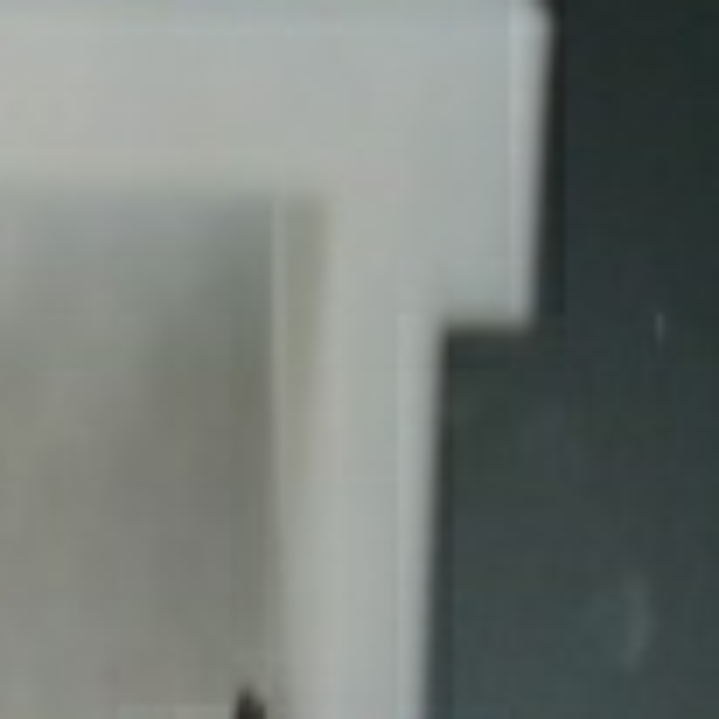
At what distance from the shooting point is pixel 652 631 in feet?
0.53

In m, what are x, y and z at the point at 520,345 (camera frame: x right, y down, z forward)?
(0.021, -0.001, 0.149)

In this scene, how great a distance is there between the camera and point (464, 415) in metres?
0.15

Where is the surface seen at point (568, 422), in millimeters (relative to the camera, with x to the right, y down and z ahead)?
(28, 5, 152)

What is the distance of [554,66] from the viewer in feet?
0.47

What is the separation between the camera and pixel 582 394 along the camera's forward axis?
0.15 meters

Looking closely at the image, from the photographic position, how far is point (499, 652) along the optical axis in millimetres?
159

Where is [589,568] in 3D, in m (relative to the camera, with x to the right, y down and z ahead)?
(0.031, 0.016, 0.157)

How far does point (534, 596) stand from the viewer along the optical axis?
0.16m

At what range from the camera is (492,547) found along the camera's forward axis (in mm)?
155

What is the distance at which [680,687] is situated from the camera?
0.533ft

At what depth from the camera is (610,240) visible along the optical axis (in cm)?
14.7
